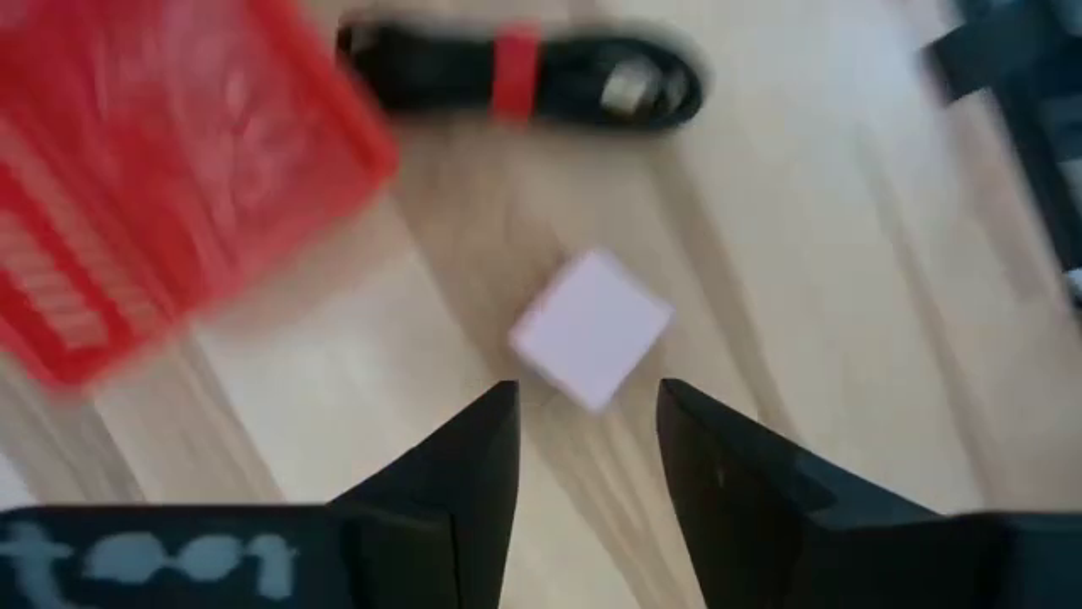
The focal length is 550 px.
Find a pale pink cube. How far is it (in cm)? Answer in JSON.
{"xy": [590, 327], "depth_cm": 19.5}
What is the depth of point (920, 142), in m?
0.232
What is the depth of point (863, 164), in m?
0.230
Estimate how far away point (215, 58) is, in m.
0.200
